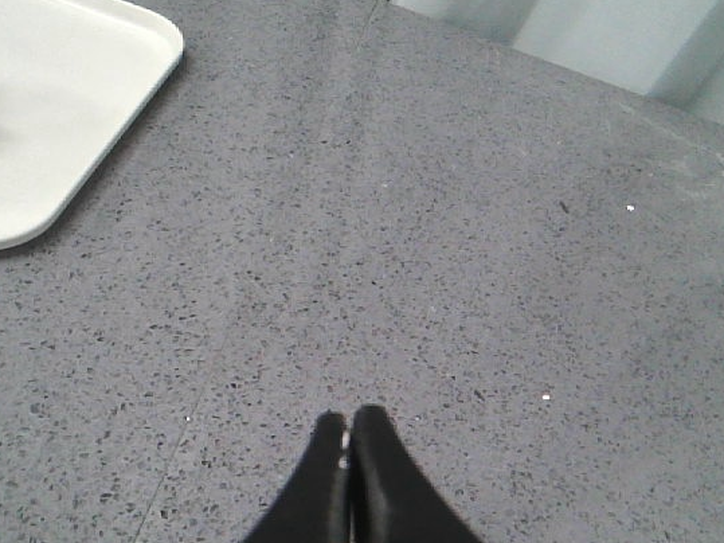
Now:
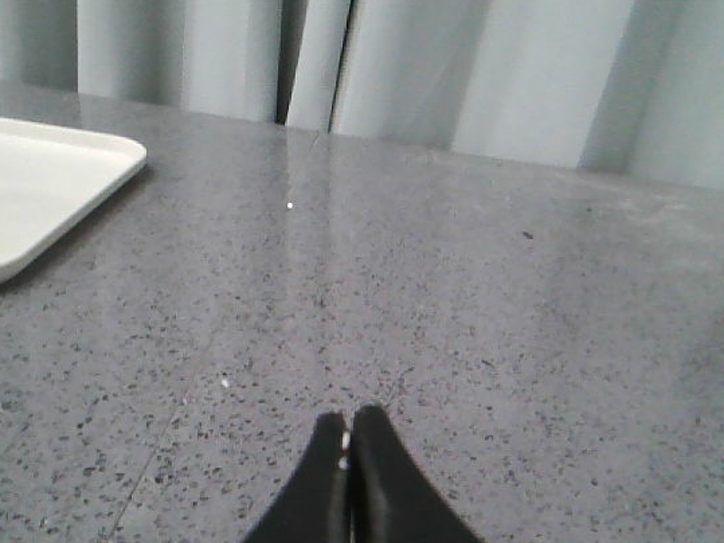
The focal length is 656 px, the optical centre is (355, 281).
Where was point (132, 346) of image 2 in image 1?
[151, 339]
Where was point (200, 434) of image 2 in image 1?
[204, 462]
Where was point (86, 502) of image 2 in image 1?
[101, 533]
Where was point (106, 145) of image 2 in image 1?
[141, 18]
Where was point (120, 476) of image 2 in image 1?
[131, 507]
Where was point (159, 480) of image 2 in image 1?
[164, 514]
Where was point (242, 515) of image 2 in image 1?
out of view
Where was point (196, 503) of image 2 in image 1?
out of view
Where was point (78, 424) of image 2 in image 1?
[98, 438]
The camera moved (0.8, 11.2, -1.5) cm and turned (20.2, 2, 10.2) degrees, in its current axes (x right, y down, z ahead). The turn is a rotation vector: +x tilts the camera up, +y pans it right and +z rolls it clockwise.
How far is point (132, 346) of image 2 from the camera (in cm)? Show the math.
In image 1: (151, 339)
Lens distortion: small
With the camera's turn undone = (151, 339) rotated by (-20.2, -2, -10.2) degrees = (138, 636)
Disparity in y = 636 - 346 = 290 px
Pixels from centre = 636 - 281 = 355 px
Depth = (focal length * move down - pixels from centre * move ahead) / disparity = (656 * 11.2 - 355 * (-1.5)) / 290 = (7347.2 - (-532.5)) / 290 = 7879.7 / 290 = 27.2 cm
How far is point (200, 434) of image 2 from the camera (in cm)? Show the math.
In image 1: (204, 462)
Lens distortion: small
With the camera's turn undone = (204, 462) rotated by (-20.2, -2, -10.2) degrees = (213, 787)
Disparity in y = 787 - 434 = 353 px
Pixels from centre = 787 - 281 = 506 px
Depth = (focal length * move down - pixels from centre * move ahead) / disparity = (656 * 11.2 - 506 * (-1.5)) / 353 = (7347.2 - (-759)) / 353 = 8106.2 / 353 = 23.0 cm
